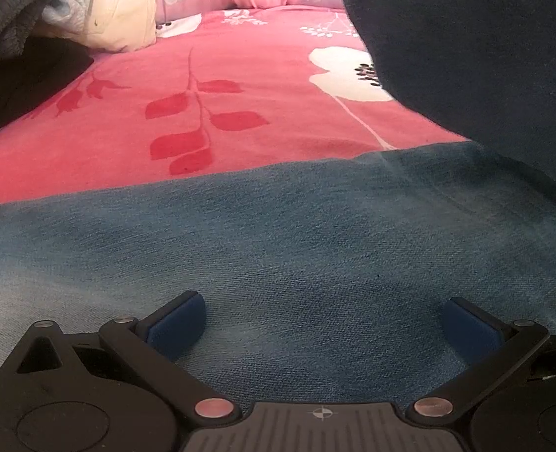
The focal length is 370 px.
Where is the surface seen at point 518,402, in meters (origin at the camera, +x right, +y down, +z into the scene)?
(0.045, 0.035, 0.055)

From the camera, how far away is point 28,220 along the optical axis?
0.178 meters

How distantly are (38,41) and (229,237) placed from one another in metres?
0.434

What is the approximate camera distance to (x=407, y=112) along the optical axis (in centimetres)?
33.8

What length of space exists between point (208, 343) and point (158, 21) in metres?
0.667

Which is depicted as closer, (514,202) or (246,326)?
(246,326)

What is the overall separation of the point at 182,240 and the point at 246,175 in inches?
2.26

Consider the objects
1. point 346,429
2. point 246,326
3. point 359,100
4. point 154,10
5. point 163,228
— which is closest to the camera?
point 346,429

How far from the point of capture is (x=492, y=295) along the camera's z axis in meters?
0.144

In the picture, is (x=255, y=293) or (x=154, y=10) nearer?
(x=255, y=293)

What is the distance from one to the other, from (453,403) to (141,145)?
28.6cm

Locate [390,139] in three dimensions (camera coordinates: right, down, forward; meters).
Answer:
(0.092, -0.072, 0.291)

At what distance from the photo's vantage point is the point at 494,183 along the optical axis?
207 millimetres

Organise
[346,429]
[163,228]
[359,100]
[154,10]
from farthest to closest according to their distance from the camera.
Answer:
[154,10], [359,100], [163,228], [346,429]

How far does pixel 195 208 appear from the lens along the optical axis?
19.2 centimetres

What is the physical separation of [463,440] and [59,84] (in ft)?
1.724

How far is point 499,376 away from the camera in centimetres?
6.5

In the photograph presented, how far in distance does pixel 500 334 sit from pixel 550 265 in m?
0.094

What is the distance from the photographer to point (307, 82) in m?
0.394

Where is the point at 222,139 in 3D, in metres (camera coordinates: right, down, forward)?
(-0.045, -0.069, 0.292)

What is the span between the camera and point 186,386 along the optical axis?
0.235ft

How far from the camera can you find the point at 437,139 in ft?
0.960
